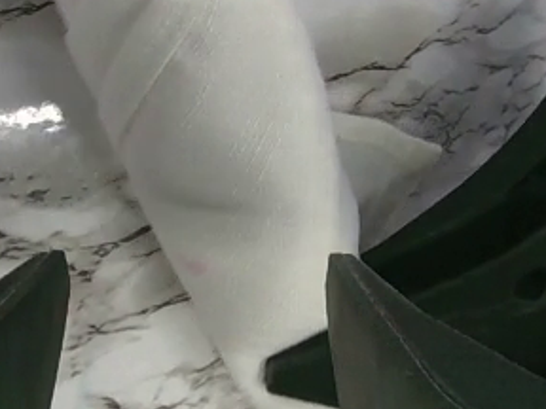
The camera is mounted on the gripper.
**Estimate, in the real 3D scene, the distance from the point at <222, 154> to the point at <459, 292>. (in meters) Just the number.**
0.072

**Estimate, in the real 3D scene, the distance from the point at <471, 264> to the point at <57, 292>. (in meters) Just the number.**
0.125

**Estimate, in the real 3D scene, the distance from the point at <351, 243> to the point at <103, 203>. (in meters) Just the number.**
0.065

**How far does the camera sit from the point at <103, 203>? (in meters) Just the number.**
0.190

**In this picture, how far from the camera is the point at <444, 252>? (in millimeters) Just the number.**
215

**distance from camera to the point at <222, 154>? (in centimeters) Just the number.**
16.1

